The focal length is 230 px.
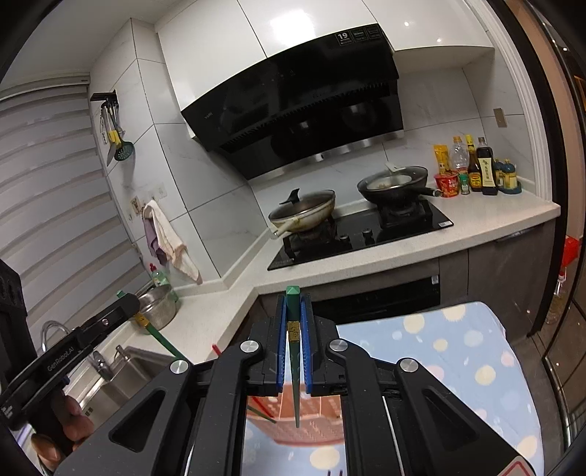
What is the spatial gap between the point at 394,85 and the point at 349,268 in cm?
76.5

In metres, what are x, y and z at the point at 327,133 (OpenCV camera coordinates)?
(0.156, -0.536, 0.979)

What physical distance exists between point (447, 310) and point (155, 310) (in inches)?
38.42

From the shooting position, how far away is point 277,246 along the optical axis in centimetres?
117.5

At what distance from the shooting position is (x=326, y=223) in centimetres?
103.4

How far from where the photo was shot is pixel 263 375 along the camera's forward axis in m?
0.068

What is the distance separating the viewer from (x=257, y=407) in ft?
1.002

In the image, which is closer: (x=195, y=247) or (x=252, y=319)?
(x=252, y=319)

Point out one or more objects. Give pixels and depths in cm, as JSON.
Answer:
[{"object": "blue dotted cloth", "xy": [458, 348], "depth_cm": 34.8}]

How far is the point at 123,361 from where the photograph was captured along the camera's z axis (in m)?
0.631

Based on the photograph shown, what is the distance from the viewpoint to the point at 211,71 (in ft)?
2.298

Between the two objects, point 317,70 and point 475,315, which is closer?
point 475,315

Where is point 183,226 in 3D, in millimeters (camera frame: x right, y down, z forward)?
(-444, -81, 831)

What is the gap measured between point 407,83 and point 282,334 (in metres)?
1.316

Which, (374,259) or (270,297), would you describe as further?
(270,297)

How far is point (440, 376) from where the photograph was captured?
12.50 inches

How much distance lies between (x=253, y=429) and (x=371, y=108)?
1195 millimetres

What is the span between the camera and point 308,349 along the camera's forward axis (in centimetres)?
8.0
